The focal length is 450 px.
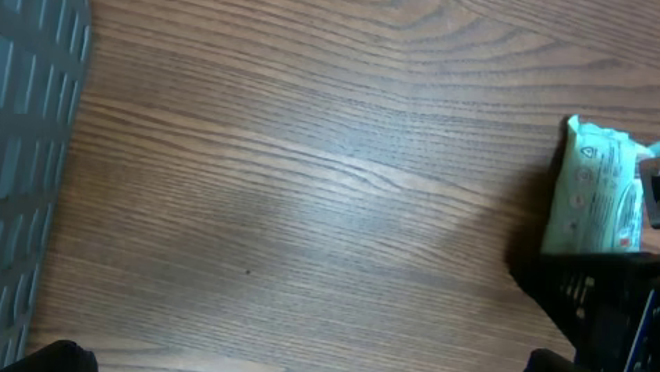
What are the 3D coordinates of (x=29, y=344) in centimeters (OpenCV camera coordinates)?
(-21.0, 11.1, 29.5)

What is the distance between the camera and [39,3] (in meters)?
0.188

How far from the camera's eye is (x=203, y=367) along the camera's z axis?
31.6 cm

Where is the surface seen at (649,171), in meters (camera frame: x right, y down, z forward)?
(0.182, -0.008, 0.266)

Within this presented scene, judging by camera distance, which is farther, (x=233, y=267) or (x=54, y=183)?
(x=233, y=267)

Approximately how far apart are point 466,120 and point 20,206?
29.1 centimetres

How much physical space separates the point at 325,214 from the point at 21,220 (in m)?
0.188

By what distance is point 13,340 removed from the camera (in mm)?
250

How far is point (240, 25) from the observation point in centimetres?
31.2

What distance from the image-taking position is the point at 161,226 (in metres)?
0.308

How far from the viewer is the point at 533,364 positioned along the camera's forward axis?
9.3 cm

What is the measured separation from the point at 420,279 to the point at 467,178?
84 millimetres

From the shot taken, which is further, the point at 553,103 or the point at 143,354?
the point at 553,103

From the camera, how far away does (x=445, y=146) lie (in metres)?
0.340

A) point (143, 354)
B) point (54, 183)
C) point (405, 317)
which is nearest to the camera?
point (54, 183)

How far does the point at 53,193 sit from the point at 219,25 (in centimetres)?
15.6

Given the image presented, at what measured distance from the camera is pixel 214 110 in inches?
12.25

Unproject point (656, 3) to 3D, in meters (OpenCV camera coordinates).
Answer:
(0.249, -0.139, 0.364)

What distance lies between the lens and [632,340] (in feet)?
0.788

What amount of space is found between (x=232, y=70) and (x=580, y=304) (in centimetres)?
27.7

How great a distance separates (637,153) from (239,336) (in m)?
0.328

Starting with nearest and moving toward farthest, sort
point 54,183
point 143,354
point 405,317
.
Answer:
1. point 54,183
2. point 143,354
3. point 405,317

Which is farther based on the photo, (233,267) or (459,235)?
(459,235)
